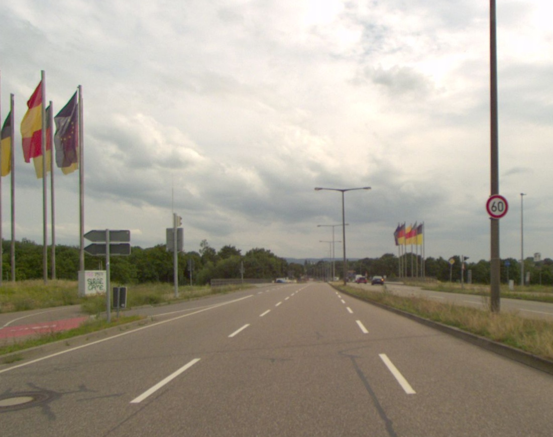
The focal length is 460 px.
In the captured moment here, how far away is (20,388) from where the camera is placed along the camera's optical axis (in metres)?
7.49

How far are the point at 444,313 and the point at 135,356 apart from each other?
7.91 m

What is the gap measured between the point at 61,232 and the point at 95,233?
127 ft

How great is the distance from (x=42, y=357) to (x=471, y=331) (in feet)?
31.0

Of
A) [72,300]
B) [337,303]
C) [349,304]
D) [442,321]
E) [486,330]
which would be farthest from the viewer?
[72,300]

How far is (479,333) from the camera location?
349 inches

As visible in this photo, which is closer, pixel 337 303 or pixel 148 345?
pixel 148 345

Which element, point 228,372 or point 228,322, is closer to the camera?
point 228,372

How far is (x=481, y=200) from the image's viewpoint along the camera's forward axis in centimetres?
1084

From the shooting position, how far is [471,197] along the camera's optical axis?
35.4 ft

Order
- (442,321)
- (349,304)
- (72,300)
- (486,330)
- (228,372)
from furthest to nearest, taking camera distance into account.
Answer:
1. (72,300)
2. (349,304)
3. (442,321)
4. (486,330)
5. (228,372)

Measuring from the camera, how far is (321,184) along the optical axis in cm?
4482

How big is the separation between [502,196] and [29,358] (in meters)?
11.3

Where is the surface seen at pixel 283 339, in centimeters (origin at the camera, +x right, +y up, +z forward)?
(22, -311, 1145)

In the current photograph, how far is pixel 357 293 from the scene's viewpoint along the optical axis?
27.3 m

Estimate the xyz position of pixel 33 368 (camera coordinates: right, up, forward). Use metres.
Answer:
(-4.64, -2.94, 9.08)

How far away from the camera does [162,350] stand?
10.7m

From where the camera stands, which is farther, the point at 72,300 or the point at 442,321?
the point at 72,300

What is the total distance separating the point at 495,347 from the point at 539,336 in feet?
2.55

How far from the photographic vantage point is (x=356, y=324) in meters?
12.6

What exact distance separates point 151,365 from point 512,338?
6.89 metres

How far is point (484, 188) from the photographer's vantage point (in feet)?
35.5

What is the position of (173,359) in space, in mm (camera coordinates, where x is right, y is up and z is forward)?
(-2089, -2919, 9396)
